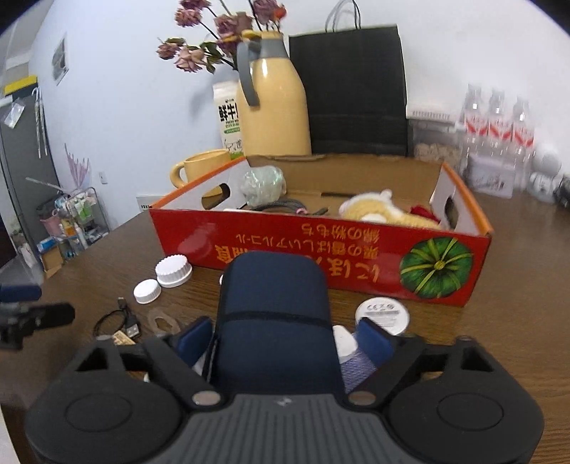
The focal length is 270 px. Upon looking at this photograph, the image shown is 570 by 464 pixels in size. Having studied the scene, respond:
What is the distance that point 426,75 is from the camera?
0.44m

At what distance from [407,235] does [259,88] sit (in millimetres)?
382

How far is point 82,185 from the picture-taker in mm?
1494

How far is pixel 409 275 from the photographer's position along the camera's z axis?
0.622 feet

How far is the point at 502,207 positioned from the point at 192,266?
19.60 inches

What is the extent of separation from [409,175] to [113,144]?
1392 millimetres

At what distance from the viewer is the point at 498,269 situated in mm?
219

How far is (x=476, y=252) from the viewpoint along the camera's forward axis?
155 mm

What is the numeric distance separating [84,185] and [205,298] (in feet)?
6.40

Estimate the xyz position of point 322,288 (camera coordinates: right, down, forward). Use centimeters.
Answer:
(2.1, 1.7, 14.7)

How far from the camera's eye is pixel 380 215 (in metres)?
0.20

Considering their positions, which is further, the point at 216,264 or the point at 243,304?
the point at 216,264

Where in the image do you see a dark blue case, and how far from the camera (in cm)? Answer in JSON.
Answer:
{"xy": [276, 306], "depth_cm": 12.8}

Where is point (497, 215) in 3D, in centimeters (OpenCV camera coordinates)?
(34.2, -6.8, 32.1)

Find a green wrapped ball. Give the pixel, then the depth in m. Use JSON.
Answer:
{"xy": [262, 182], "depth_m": 0.371}

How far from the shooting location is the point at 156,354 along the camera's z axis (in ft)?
0.24

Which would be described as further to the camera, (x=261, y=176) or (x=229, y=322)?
(x=261, y=176)

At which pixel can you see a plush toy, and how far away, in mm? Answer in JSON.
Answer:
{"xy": [377, 212], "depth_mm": 207}

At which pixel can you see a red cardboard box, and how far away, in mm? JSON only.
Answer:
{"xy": [320, 246], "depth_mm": 205}

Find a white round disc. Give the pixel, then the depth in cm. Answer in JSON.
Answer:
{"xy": [381, 314], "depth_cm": 18.5}

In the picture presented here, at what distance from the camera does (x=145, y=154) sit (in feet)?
3.30
